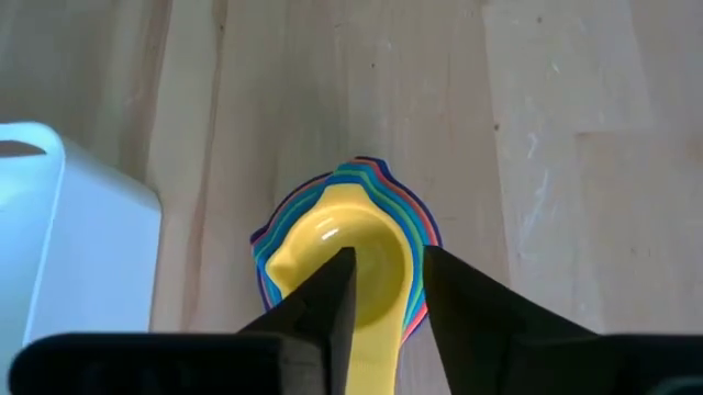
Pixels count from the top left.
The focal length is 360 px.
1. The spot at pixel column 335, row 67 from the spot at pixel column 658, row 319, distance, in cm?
24.4
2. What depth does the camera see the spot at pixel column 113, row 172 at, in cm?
19.6
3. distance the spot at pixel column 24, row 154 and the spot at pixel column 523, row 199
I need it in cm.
29.1
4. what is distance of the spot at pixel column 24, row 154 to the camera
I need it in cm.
20.2
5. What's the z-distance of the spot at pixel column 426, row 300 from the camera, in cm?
9.9
